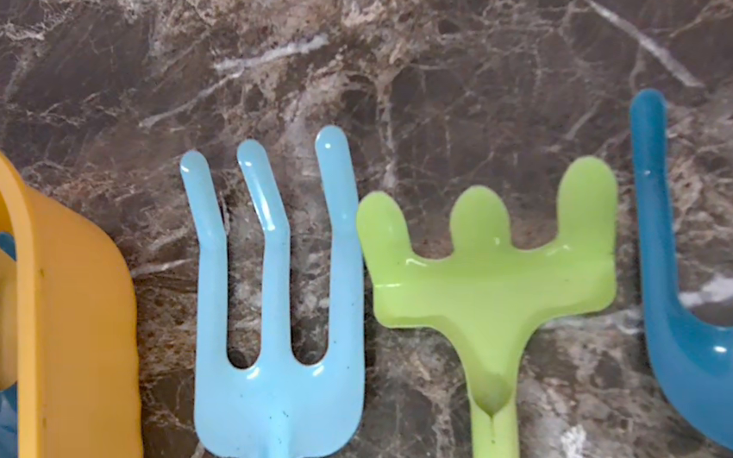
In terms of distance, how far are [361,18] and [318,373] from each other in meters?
0.121

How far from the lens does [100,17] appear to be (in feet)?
0.848

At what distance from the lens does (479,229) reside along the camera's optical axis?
167 mm

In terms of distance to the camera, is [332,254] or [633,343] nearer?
[633,343]

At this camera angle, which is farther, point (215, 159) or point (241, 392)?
point (215, 159)

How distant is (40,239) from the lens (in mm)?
164

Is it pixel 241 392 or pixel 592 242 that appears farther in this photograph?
pixel 241 392

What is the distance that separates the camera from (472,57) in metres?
0.209

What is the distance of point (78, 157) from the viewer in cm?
24.4

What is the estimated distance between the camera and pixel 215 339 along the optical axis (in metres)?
0.202

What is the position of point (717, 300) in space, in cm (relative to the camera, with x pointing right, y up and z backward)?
(10.0, -2.0, -17.2)

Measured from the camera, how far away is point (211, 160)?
0.744 feet

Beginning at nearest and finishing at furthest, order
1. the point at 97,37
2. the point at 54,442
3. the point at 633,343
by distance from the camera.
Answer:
the point at 54,442 → the point at 633,343 → the point at 97,37

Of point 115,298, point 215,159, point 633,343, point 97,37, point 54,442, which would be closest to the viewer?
point 54,442

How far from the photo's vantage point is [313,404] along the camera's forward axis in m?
0.183

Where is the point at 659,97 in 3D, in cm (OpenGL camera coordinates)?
(7.9, 3.2, -16.9)

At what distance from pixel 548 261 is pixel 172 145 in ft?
0.487

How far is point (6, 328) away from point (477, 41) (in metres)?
0.208

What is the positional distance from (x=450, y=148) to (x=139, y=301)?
0.128 meters

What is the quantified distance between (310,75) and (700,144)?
130 mm

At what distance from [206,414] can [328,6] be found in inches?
5.77

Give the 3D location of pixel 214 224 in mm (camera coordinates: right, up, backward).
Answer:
(-56, 1, -211)

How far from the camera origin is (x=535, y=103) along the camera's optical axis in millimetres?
200
